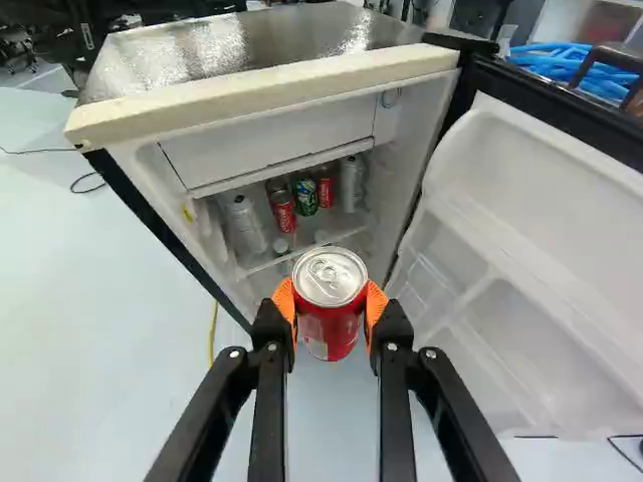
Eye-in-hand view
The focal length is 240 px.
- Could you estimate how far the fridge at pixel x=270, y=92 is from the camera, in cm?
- roughly 24.2 cm
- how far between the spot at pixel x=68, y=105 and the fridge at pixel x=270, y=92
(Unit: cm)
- roughly 312.1 cm
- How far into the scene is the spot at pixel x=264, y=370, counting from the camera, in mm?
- roughly 115 mm
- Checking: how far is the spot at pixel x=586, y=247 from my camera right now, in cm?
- roughly 26.5 cm
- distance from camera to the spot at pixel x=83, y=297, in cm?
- roughly 96.3 cm
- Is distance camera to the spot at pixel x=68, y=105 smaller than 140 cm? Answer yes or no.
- no
